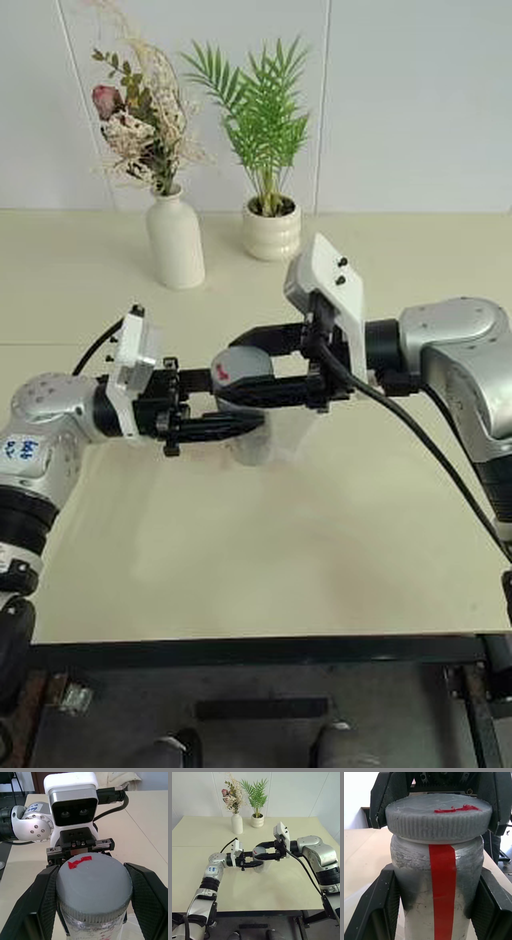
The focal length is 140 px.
Going straight from pixel (479,863) to the jar at (414,888) covers 3 centimetres.
Going straight from pixel (475,862) to pixel (405,870) covers 3 centimetres.
Going straight from pixel (462,931) to pixel (424,793) covers 11 centimetres.
Going straight from pixel (445,796) to pixel (380,785) covers 3 centimetres.
The estimated depth of pixel (405,870) from the camera is 6 centimetres.
The jar at (414,888) is at a depth of 7 centimetres.
